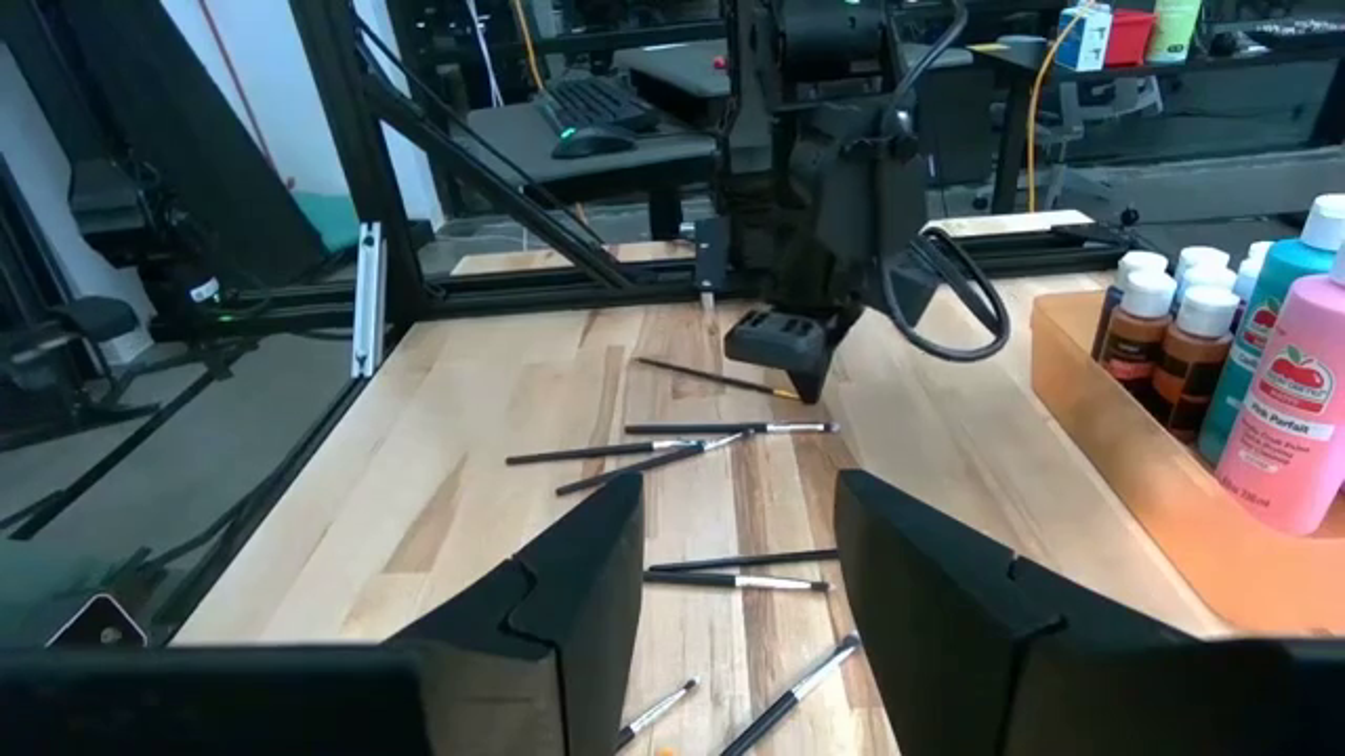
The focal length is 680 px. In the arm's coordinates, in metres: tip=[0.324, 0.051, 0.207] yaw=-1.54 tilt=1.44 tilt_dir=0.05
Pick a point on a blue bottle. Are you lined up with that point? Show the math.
Blue bottle: at (1299, 255)
Where the gripper would land if lowered straight down: below the picture
Error right in the picture ~ 0.301 m
Error up in the picture ~ 0.254 m
Picture right, in the arm's axes = (cos(yaw), sin(yaw)) = (cos(-1.54), sin(-1.54)) = (0.031, -1.000)
Picture up, in the arm's axes = (-sin(yaw), cos(yaw)) = (1.000, 0.031)
Move = error right * picture right + error up * picture up = 0.301 * (0.031, -1.000) + 0.254 * (1.000, 0.031) = (0.263, -0.293) m
Goal = tip + move = (0.324, 0.051) + (0.263, -0.293) = (0.587, -0.242) m
Distance to move = sqrt(0.263**2 + (-0.293)**2) = 0.394 m
Lined up (within 0.02 m)? 0.394 >= 0.02, so no
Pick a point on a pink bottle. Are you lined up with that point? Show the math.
Pink bottle: at (1283, 463)
Where the gripper would land if lowered straight down: below the picture
Error right in the picture ~ 0.278 m
Error up in the picture ~ 0.199 m
Picture right, in the arm's axes = (cos(yaw), sin(yaw)) = (cos(-1.54), sin(-1.54)) = (0.031, -1.000)
Picture up, in the arm's axes = (-sin(yaw), cos(yaw)) = (1.000, 0.031)
Move = error right * picture right + error up * picture up = 0.278 * (0.031, -1.000) + 0.199 * (1.000, 0.031) = (0.208, -0.272) m
Goal = tip + move = (0.324, 0.051) + (0.208, -0.272) = (0.532, -0.221) m
Distance to move = sqrt(0.208**2 + (-0.272)**2) = 0.342 m
Lined up (within 0.02 m)? 0.342 >= 0.02, so no
